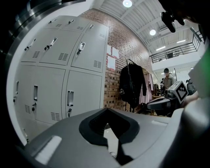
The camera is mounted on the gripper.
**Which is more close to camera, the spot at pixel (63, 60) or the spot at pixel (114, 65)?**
spot at pixel (63, 60)

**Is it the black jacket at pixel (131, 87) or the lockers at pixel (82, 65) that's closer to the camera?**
lockers

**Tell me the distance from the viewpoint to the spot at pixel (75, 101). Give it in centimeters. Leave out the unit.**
30.6

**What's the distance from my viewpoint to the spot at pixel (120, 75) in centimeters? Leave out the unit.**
110.5

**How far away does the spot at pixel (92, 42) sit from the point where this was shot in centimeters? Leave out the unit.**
41.5

